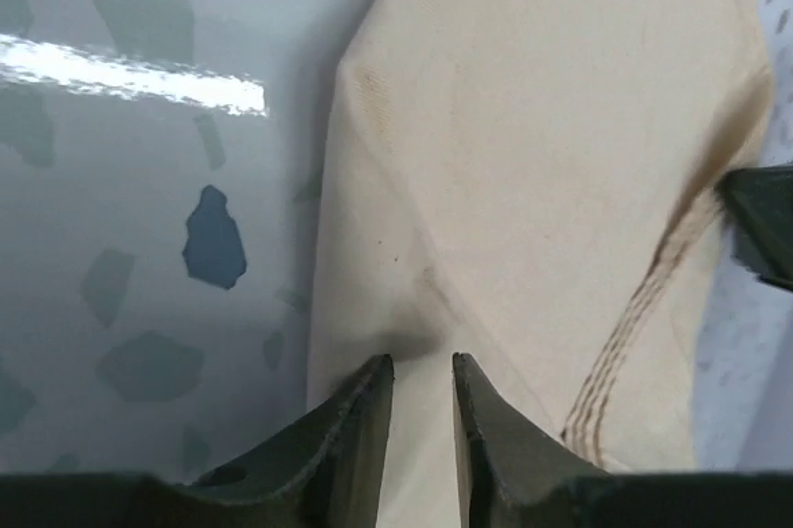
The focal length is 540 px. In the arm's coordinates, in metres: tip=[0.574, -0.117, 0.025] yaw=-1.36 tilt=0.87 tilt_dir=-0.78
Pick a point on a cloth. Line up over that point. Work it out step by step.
Cloth: pixel (546, 98)
Spot straight below the gripper: (410, 354)
Error right in the image: about 0.059 m
Error up in the image: about 0.065 m
Image right, in the arm's axes = (cos(yaw), sin(yaw)) = (cos(-1.36), sin(-1.36)) = (0.209, -0.978)
Image up, in the arm's axes = (-sin(yaw), cos(yaw)) = (0.978, 0.209)
Move = error right * image right + error up * image up = 0.059 * (0.209, -0.978) + 0.065 * (0.978, 0.209) = (0.076, -0.044) m
Target = tip + move = (0.574, -0.117) + (0.076, -0.044) = (0.650, -0.161) m
Length of the move = sqrt(0.076^2 + (-0.044)^2) = 0.088 m
Lined up before the move (within 0.02 m)? 0.088 >= 0.02, so no
